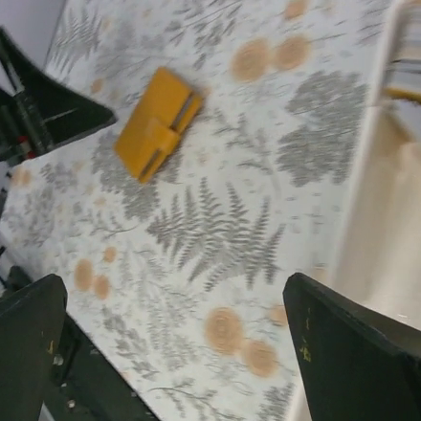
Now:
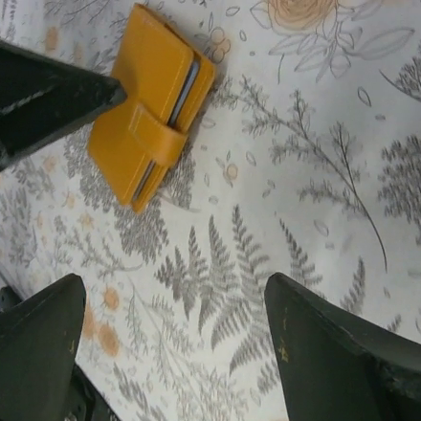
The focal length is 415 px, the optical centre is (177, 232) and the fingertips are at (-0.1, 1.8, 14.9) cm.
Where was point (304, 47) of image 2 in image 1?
[247, 91]
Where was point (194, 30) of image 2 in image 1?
[192, 82]
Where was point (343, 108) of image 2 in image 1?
[262, 120]
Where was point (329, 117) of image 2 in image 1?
[256, 125]
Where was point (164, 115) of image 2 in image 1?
[169, 122]
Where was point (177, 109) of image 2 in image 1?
[177, 120]
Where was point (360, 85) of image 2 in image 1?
[270, 109]
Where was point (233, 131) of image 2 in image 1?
[207, 135]
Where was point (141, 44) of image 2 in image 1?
[159, 86]
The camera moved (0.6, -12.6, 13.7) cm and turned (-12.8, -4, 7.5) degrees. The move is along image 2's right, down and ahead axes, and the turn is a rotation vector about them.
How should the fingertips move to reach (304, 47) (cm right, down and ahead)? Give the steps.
Same point in image 1: (247, 91)
Lens distortion: small
Corrected for the turn = (247, 91) rotated by (12.8, 4, -7.5) degrees = (259, -37)
Parallax in y = -37 - 47 = -84 px
Pixels from centre = -37 - 232 = -269 px
Depth = (focal length × move down - pixels from centre × move ahead) / parallax = (415 × (-12.6) - (-269) × 13.7) / (-84) = (-5229 - (-3685.3)) / (-84) = -1543.7 / (-84) = 18.4 cm
Right of the camera = (x - centre x) × depth / focal length = (304 - 177) × 18.4 / 415 = 5.6 cm
Down from the camera = (y - centre y) × depth / focal length = (47 - 232) × 18.4 / 415 = -8.2 cm
From the fingertips = (right, down, depth) - fingertips = (5.6, -8.2, 18.4) - (-0.1, 1.8, 14.9) = (5.7, -10.0, 3.5) cm
Between the fingers? no
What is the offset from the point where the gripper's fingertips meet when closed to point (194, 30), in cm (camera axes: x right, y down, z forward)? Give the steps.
Same point in image 1: (192, 82)
Lens distortion: small
Corrected for the turn = (192, 82) rotated by (12.8, 4, -7.5) degrees = (196, -38)
Parallax in y = -38 - 30 = -68 px
Pixels from centre = -38 - 232 = -270 px
Depth = (focal length × move down - pixels from centre × move ahead) / parallax = (415 × (-12.6) - (-270) × 13.7) / (-68) = (-5229 - (-3699)) / (-68) = -1530 / (-68) = 22.5 cm
Right of the camera ≈ 1.0 cm
Down from the camera ≈ -11.1 cm
From the fingertips = (right, down, depth) - fingertips = (1.0, -11.1, 22.5) - (-0.1, 1.8, 14.9) = (1.1, -12.9, 7.6) cm
Between the fingers? no
